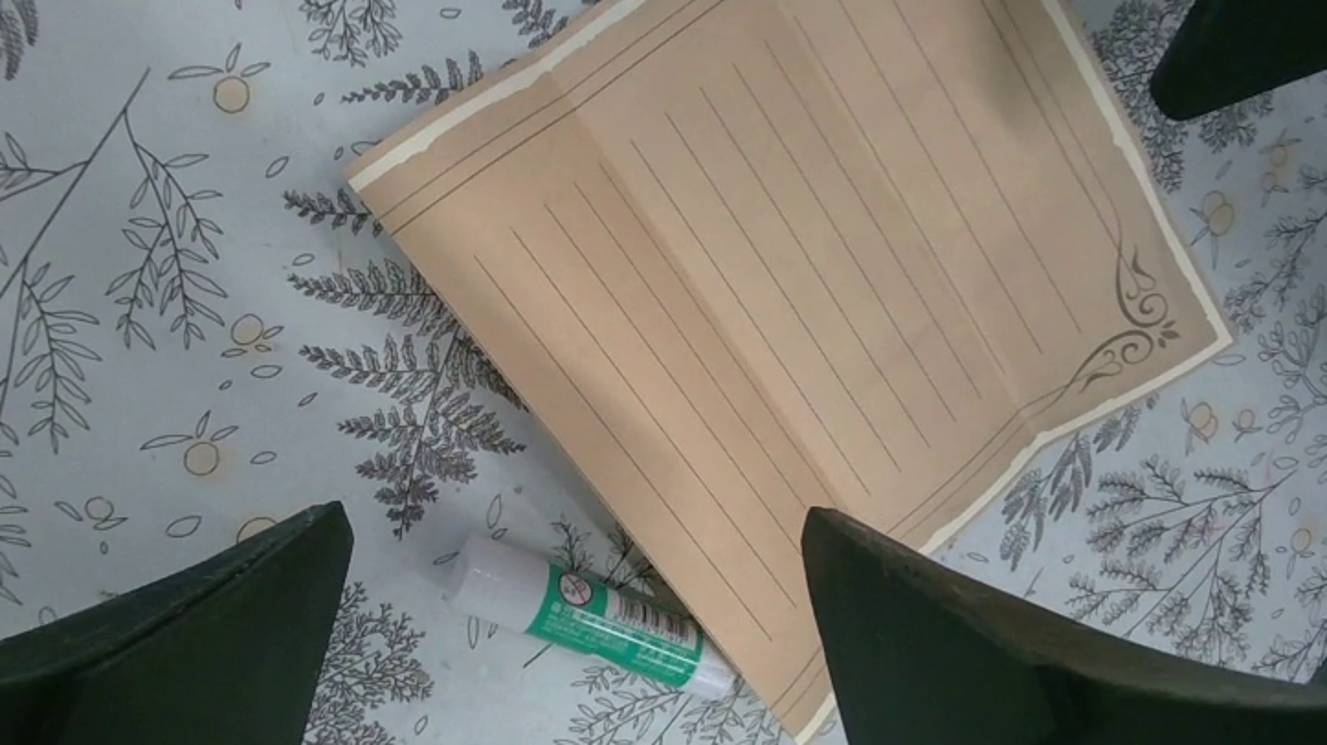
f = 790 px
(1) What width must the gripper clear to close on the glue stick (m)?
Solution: 0.019
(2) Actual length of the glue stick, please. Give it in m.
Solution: 0.080
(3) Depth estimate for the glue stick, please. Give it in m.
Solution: 0.211
